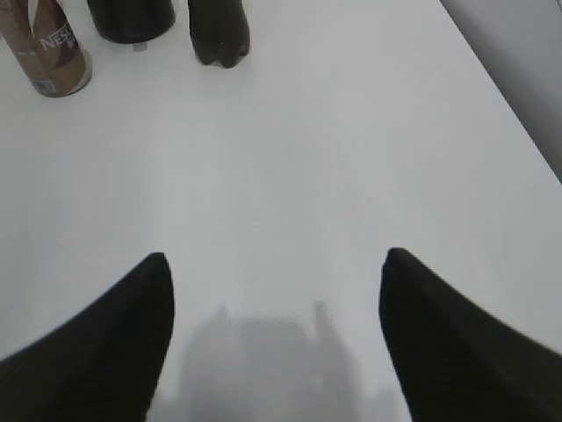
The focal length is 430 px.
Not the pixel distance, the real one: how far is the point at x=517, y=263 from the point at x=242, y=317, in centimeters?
19.1cm
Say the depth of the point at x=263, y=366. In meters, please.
0.266m
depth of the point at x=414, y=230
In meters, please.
0.317m
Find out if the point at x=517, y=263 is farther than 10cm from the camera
yes
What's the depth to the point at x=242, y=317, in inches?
11.2in
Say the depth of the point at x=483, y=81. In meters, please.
0.409m
